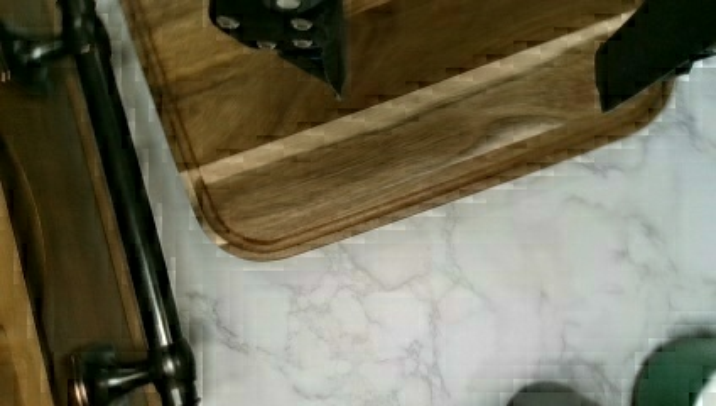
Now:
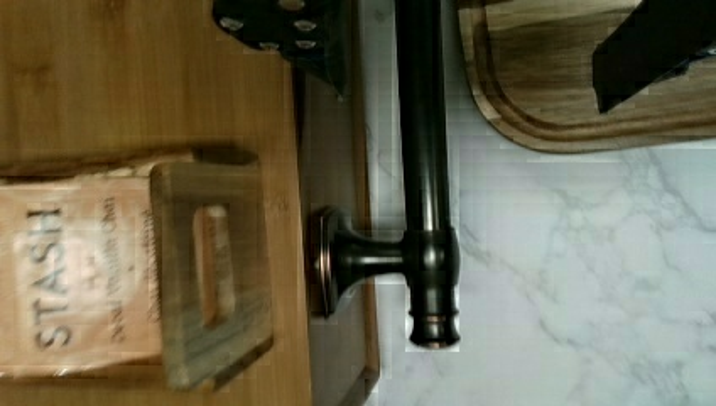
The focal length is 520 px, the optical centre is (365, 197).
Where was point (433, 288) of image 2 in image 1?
[175, 388]
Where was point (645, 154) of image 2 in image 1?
[337, 247]
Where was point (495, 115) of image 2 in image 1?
[223, 242]
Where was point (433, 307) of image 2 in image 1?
[178, 401]
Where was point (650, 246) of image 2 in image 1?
[355, 310]
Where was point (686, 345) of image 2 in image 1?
[395, 377]
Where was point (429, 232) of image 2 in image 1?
[165, 346]
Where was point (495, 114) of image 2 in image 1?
[223, 241]
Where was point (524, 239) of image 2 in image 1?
[269, 326]
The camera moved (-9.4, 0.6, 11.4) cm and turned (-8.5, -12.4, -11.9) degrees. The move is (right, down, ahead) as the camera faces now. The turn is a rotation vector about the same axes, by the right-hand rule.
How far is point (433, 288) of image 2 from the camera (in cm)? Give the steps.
Same point in image 1: (175, 388)
Lens distortion: small
Without the rotation = (175, 388) rotated by (8.5, 12.4, 11.9) degrees = (275, 269)
Shift in x = 275 - 433 = -158 px
Pixels from centre = 275 - 365 = -90 px
Depth = (focal length * move right - pixels from centre * move ahead) / shift = (520 * (-9.4) - (-90) * 11.4) / (-158) = (-4888 - (-1026)) / (-158) = -3862 / (-158) = 24.4 cm
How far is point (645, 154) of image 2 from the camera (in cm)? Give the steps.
Same point in image 1: (337, 247)
Lens distortion: small
Without the rotation = (337, 247) rotated by (8.5, 12.4, 11.9) degrees = (448, 175)
Shift in x = 448 - 645 = -197 px
Pixels from centre = 448 - 365 = 83 px
Depth = (focal length * move right - pixels from centre * move ahead) / shift = (520 * (-9.4) - 83 * 11.4) / (-197) = (-4888 - 946.2) / (-197) = -5834.2 / (-197) = 29.6 cm
